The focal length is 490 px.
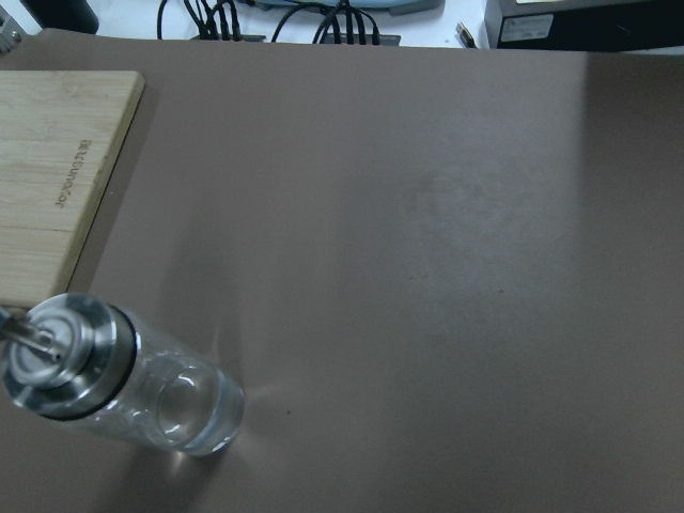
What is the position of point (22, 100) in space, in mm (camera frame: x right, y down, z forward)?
(-312, -150, 480)

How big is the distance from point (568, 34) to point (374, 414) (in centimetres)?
45.9

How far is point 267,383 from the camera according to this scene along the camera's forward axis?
13.94 inches

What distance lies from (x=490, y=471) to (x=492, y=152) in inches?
9.59

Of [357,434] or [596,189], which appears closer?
[357,434]

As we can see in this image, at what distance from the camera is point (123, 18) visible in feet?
2.274

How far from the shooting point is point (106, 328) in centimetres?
21.3

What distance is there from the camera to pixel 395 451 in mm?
325

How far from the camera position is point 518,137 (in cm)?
41.1

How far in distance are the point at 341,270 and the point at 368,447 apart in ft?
0.423

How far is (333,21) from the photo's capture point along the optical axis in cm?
54.6

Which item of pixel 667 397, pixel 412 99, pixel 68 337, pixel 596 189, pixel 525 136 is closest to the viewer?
pixel 68 337

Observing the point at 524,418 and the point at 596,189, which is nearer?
the point at 524,418

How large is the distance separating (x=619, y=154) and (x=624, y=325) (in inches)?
5.58

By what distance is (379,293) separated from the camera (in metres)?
0.371

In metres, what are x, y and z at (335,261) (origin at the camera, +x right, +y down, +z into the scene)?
(-0.006, 0.005, 0.386)

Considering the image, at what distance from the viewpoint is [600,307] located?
0.347 metres

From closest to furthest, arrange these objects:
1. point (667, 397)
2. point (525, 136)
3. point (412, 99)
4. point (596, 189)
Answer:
1. point (667, 397)
2. point (596, 189)
3. point (525, 136)
4. point (412, 99)

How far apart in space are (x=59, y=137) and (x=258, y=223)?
0.214 meters

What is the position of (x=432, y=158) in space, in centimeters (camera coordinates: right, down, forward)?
(7.4, -8.1, 41.3)

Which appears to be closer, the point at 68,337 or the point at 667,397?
the point at 68,337

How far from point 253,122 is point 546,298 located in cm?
29.1

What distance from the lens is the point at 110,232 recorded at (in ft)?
1.392
